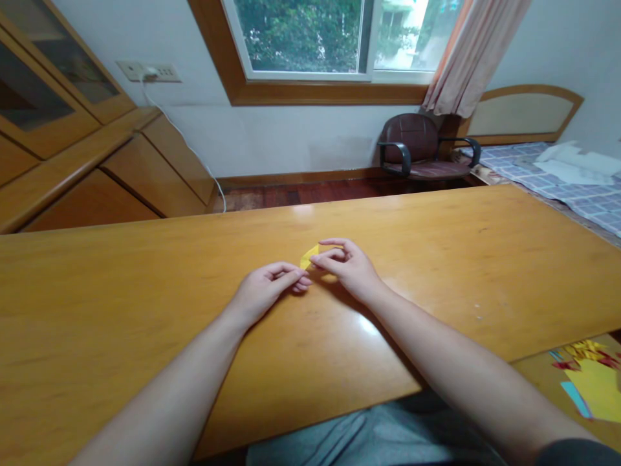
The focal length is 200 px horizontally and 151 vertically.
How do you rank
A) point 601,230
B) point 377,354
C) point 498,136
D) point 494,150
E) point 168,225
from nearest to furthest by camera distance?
point 377,354
point 168,225
point 601,230
point 494,150
point 498,136

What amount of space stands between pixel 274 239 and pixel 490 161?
1.67 meters

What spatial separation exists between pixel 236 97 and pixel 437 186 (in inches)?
69.82

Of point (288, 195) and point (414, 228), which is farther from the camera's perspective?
point (288, 195)

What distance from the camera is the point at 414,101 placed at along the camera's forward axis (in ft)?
4.26

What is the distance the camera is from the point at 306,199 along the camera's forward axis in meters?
1.72

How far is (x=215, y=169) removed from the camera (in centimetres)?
167.3

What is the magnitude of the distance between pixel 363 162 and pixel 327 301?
174.3 cm

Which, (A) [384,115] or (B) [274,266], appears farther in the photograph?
(A) [384,115]

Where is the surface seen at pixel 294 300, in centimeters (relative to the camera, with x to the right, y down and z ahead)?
(-2.5, 15.5, 35.9)

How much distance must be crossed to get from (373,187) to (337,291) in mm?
1677

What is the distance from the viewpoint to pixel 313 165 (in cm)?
174.5

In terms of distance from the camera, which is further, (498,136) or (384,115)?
(498,136)

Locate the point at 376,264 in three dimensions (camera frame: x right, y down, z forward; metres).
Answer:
(0.131, 0.082, 0.384)

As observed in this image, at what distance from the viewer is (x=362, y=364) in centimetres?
27.3

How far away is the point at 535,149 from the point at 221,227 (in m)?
2.30

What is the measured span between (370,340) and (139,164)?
49.14 inches

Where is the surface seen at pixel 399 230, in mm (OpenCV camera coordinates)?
(207, -7, 443)

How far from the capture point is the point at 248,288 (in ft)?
0.97

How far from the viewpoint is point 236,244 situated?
0.45m

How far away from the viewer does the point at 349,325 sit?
31.2 centimetres

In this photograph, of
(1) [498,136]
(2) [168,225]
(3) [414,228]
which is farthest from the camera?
(1) [498,136]

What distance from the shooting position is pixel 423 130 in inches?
53.32
